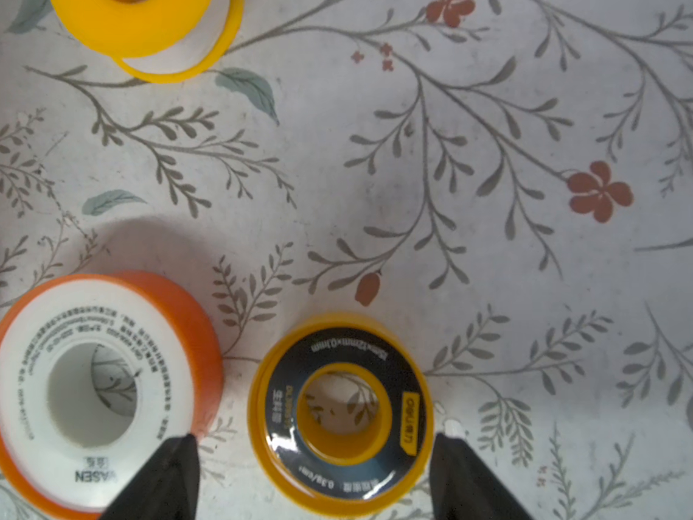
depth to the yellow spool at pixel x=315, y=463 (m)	0.13
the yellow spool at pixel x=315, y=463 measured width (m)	0.06
